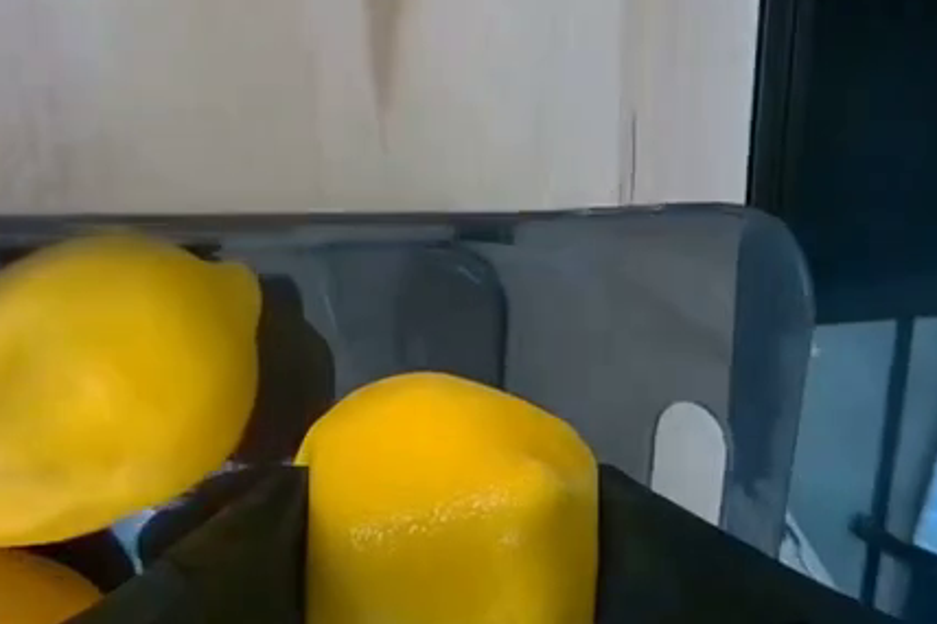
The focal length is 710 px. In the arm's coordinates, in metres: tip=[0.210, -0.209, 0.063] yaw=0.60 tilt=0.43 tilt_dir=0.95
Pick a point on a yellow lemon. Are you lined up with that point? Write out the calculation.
Yellow lemon: at (454, 474)
Spot straight below the gripper: (449, 504)
Error right in the image ~ -0.006 m
Error up in the image ~ 0.010 m
Image right, in the arm's axes = (cos(yaw), sin(yaw)) = (cos(0.60), sin(0.60)) = (0.825, 0.565)
Image up, in the arm's axes = (-sin(yaw), cos(yaw)) = (-0.565, 0.825)
Move = error right * image right + error up * image up = -0.006 * (0.825, 0.565) + 0.010 * (-0.565, 0.825) = (-0.011, 0.005) m
Goal = tip + move = (0.210, -0.209) + (-0.011, 0.005) = (0.199, -0.204) m
Length of the move = sqrt((-0.011)**2 + 0.005**2) = 0.012 m
Lined up (within 0.02 m)? 0.012 < 0.02, so yes
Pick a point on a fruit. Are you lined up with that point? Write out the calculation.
Fruit: at (51, 399)
Spot straight below the gripper: (449, 504)
Error right in the image ~ -0.054 m
Error up in the image ~ 0.016 m
Image right, in the arm's axes = (cos(yaw), sin(yaw)) = (cos(0.60), sin(0.60)) = (0.825, 0.565)
Image up, in the arm's axes = (-sin(yaw), cos(yaw)) = (-0.565, 0.825)
Move = error right * image right + error up * image up = -0.054 * (0.825, 0.565) + 0.016 * (-0.565, 0.825) = (-0.054, -0.017) m
Goal = tip + move = (0.210, -0.209) + (-0.054, -0.017) = (0.156, -0.226) m
Length of the move = sqrt((-0.054)**2 + (-0.017)**2) = 0.057 m
Lined up (within 0.02 m)? 0.057 >= 0.02, so no
